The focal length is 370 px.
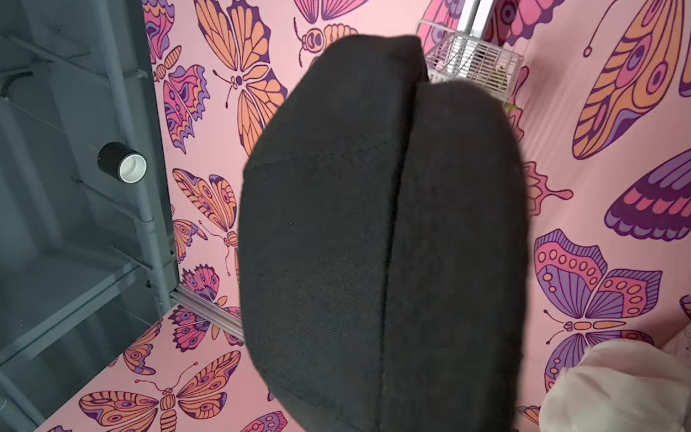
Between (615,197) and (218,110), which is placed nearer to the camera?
(615,197)

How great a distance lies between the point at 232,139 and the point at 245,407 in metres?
0.567

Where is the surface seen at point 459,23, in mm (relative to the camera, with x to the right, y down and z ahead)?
(128, -197, 417)

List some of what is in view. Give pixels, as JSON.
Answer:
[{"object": "black baseball cap", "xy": [382, 209]}]

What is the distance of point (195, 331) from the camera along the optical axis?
3.284 feet

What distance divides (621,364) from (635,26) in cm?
34.9

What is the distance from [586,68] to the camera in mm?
407

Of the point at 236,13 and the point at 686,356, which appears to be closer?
the point at 686,356

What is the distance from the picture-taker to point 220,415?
85.1 centimetres

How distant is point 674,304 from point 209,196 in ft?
2.773

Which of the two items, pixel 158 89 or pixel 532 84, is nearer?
pixel 532 84

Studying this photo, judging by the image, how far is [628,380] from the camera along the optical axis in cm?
35.3

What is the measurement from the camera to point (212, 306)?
3.351ft

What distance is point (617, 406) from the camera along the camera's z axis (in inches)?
13.87

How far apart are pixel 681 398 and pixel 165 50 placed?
0.881m

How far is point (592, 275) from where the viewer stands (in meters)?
0.499

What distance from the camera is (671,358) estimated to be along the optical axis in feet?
1.200

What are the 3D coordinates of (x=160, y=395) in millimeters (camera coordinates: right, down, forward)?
(-416, 384, 873)
